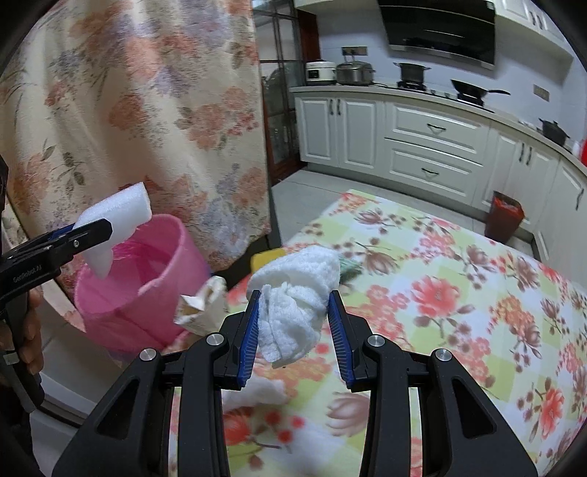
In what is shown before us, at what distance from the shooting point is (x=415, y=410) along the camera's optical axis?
0.161m

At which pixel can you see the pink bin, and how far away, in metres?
[147, 294], 0.222 metres

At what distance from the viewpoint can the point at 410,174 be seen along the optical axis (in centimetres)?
143.3

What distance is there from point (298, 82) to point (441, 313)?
2.270 m

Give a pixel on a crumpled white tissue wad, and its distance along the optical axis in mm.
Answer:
(297, 301), 111 mm

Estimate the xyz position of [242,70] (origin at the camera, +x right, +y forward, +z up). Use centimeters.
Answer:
(-13.1, 43.5, 43.0)

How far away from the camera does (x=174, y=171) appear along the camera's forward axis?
38.3cm

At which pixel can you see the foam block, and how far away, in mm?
(117,217), 151 mm

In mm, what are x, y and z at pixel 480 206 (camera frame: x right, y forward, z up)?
(1294, 1175, 255)

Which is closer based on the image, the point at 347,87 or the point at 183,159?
the point at 183,159

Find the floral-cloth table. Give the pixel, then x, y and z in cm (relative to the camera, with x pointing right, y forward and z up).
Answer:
[459, 312], at (22.0, 23.5, -9.4)

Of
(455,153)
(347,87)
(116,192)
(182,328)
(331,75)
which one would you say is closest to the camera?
(182,328)

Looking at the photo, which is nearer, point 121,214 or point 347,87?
point 121,214

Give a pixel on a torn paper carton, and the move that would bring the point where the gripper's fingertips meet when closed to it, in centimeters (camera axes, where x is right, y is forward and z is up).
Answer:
[202, 308], offset (-10.3, 9.8, -3.6)

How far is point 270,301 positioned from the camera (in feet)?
0.368

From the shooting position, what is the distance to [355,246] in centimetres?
35.6

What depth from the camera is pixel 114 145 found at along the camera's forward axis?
0.950 ft

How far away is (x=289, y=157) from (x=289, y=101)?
0.569 m

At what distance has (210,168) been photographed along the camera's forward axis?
48.7 centimetres

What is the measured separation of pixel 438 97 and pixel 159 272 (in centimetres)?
161.4

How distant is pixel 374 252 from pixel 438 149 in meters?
1.342

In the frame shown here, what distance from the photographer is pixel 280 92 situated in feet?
5.738
